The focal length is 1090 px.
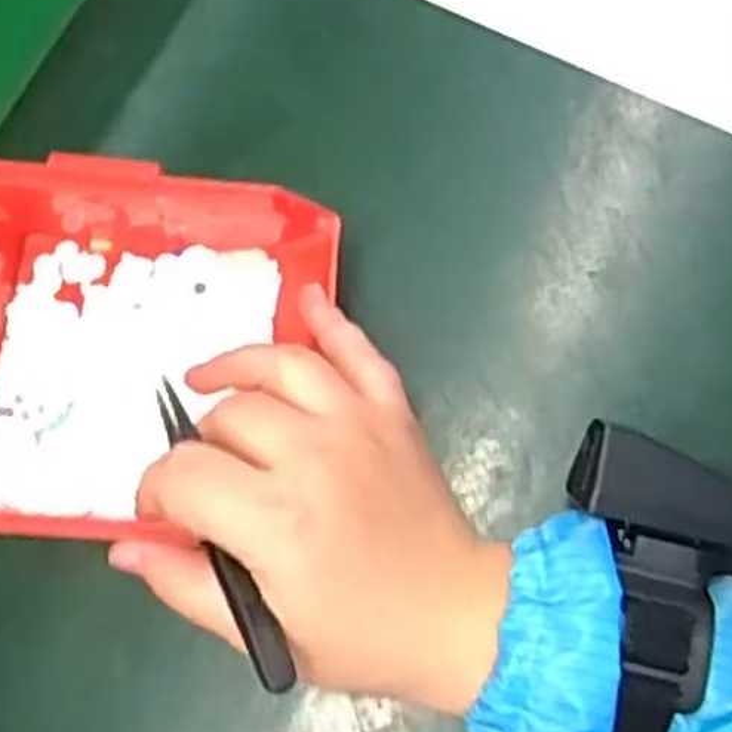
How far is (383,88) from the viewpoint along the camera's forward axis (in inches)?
17.99

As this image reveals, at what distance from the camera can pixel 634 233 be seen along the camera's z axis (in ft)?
1.39

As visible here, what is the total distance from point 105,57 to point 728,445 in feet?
0.97

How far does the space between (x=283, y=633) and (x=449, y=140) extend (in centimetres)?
21.7

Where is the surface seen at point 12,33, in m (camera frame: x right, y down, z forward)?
(-0.147, -0.140, 0.466)

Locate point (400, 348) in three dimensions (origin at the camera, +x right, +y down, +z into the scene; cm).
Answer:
(1.4, -0.7, 44.4)

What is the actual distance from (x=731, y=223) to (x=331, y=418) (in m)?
0.18

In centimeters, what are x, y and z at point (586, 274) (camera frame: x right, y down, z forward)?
(8.8, -3.6, 42.8)

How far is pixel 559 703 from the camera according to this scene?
32.6 centimetres

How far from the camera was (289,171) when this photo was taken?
456 mm

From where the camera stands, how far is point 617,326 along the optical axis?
0.42 meters

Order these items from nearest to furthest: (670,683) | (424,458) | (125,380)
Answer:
1. (670,683)
2. (424,458)
3. (125,380)

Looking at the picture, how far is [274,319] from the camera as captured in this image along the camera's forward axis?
0.42 m

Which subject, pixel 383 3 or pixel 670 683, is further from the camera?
pixel 383 3

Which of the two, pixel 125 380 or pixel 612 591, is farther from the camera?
pixel 125 380

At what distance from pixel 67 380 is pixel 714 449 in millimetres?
244

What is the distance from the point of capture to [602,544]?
1.137 feet

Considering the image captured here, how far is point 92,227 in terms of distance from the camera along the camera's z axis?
44.3 centimetres

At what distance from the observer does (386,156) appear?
17.87 inches

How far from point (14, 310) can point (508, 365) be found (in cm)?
19.1

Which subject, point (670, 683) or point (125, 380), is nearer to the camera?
point (670, 683)

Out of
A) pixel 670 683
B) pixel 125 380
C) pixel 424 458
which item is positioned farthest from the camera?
pixel 125 380

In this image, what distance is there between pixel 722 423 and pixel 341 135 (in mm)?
195
